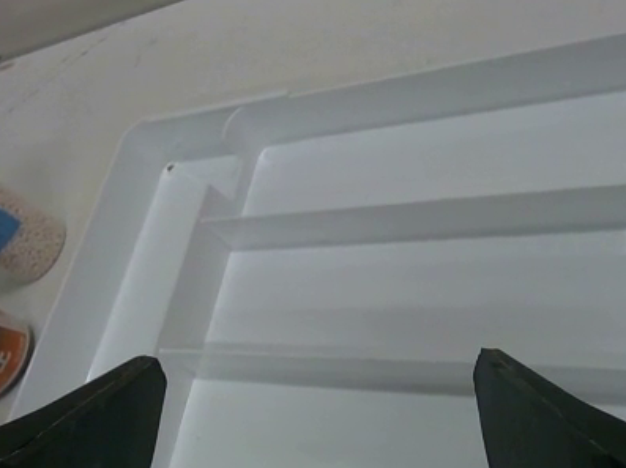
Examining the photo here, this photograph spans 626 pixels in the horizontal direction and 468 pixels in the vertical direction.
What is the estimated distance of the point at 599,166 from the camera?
29.4 centimetres

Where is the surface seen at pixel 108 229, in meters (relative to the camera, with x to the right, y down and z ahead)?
(-0.135, -0.003, 0.416)

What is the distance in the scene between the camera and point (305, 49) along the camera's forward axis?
0.46 metres

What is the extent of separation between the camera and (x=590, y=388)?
0.24m

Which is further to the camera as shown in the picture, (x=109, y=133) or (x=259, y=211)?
(x=109, y=133)

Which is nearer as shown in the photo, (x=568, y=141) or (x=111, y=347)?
(x=568, y=141)

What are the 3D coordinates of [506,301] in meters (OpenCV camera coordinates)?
(0.090, 0.031, 0.282)

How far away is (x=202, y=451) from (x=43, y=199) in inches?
12.07

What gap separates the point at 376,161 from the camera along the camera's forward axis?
36.4 cm

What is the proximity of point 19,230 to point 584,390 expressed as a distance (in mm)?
391

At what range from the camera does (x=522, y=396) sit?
0.350 feet

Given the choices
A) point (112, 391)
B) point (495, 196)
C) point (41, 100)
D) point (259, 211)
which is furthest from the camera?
point (41, 100)

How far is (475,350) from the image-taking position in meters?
0.28

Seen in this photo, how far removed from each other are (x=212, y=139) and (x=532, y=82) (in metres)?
0.21

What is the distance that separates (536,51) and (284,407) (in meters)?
0.22

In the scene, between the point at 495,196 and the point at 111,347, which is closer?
the point at 495,196

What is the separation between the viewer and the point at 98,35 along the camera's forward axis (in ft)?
2.10

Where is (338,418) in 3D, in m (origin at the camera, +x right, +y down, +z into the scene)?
(0.012, 0.089, 0.294)

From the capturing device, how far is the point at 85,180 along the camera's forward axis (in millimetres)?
515

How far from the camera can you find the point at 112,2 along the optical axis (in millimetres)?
668

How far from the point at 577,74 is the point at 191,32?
1.149 feet

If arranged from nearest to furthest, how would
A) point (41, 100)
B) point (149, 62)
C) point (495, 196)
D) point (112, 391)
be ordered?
1. point (112, 391)
2. point (495, 196)
3. point (149, 62)
4. point (41, 100)

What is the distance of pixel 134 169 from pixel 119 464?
1.141ft
